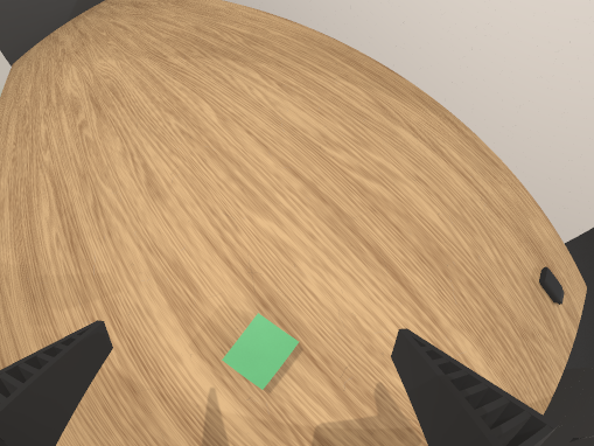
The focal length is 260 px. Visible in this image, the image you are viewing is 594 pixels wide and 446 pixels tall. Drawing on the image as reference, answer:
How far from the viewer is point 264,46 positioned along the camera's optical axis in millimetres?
313

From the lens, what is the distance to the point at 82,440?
4.08 inches

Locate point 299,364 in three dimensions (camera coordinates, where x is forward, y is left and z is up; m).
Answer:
(0.156, -0.003, -0.096)

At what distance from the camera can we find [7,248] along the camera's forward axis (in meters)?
0.164

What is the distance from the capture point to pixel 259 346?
14.6 centimetres

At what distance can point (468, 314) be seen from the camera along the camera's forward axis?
176mm

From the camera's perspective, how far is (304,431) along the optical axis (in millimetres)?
136

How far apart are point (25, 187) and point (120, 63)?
0.255 m

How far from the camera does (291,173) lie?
8.59 inches

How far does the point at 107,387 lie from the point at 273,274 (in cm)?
16.4

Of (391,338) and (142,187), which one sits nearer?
(391,338)

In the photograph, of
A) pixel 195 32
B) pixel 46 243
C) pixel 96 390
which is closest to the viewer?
pixel 96 390

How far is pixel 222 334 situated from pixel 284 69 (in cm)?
30.1

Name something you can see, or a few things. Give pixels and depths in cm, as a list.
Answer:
- plug (551, 285): 17.9 cm
- block (260, 352): 14.4 cm

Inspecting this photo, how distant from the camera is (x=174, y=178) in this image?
0.210 meters

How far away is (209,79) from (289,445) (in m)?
0.375

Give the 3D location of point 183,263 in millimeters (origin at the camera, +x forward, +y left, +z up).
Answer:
(180, 85, -30)

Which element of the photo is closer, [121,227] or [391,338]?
[391,338]
